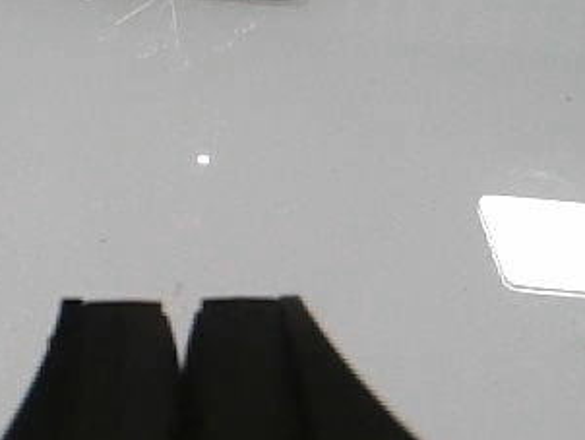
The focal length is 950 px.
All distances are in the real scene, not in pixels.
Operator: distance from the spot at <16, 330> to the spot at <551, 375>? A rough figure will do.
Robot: Close to 7 in.
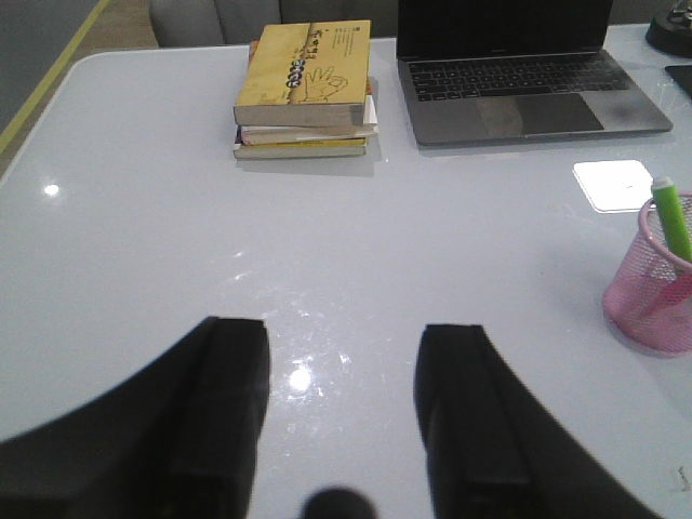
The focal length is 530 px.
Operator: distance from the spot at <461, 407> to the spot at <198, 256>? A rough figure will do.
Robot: Close to 18 in.
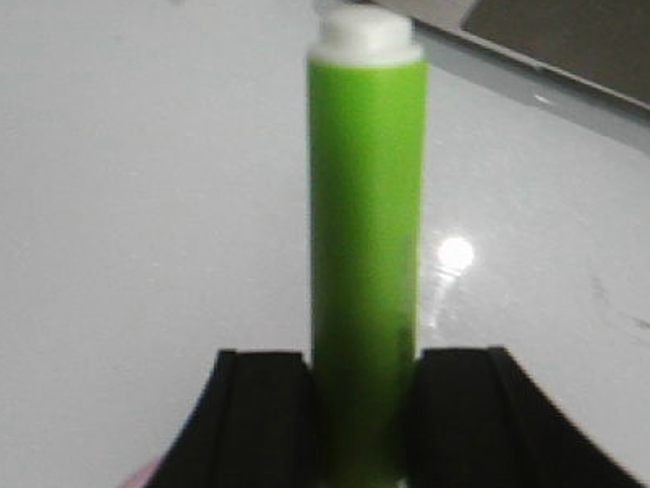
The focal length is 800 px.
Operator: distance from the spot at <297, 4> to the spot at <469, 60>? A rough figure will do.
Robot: Close to 4 in.
